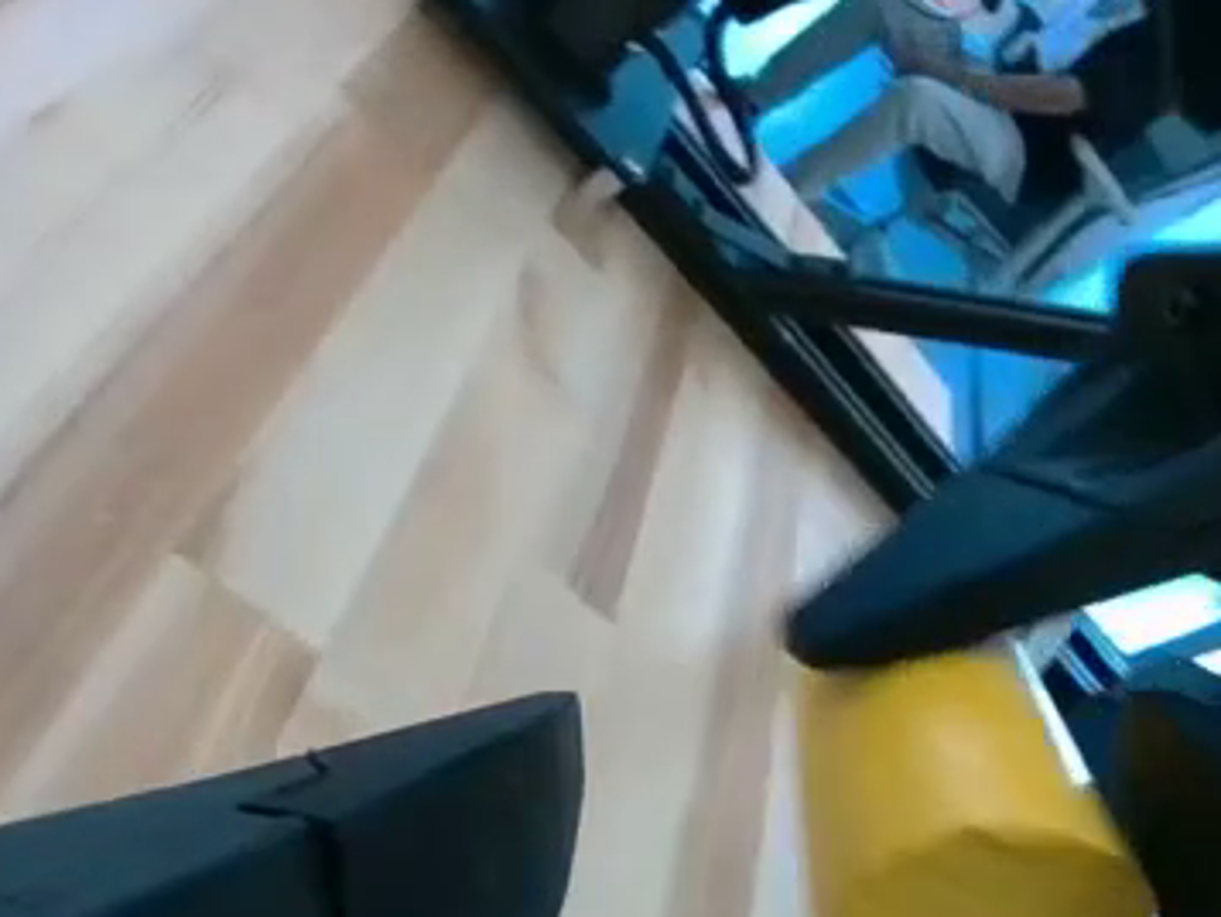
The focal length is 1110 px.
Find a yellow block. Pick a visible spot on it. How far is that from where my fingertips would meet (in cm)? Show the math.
Where the fingertips would meet: pixel (856, 746), depth ~ 11.0 cm
Yellow block: pixel (983, 898), depth ~ 9.9 cm
Forward = object depth - fingertip depth = 9.9 - 11.0 = -1.1 cm
Right of the fingertips ~ 1.1 cm
Down from the fingertips ~ 1.2 cm
Distance = sqrt(forward**2 + right**2 + down**2) = sqrt((-1.1)**2 + 1.1**2 + 1.2**2) = 2.0 cm
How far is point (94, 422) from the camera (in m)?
0.261
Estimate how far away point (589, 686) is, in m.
0.363
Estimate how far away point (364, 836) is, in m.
0.067
